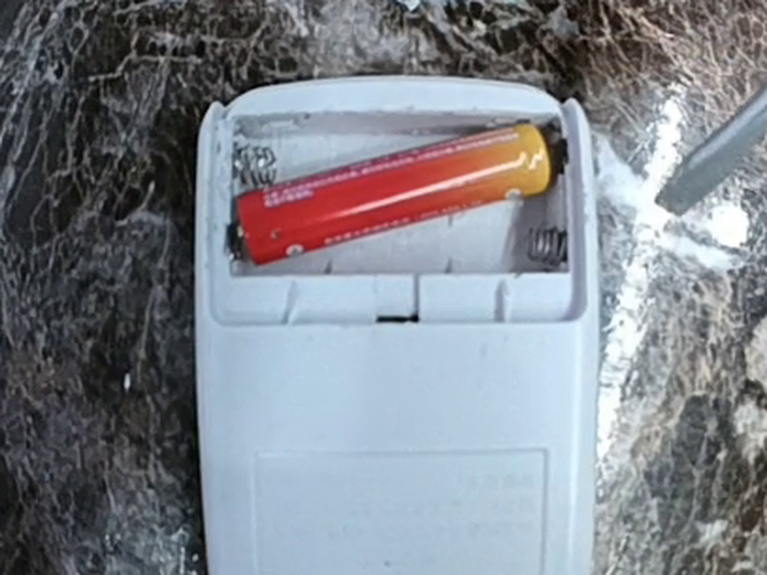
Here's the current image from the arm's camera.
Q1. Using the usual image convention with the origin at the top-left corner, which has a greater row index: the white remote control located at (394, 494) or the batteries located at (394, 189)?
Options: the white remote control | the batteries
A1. the white remote control

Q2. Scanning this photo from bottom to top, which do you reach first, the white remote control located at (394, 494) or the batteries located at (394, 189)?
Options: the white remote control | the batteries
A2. the white remote control

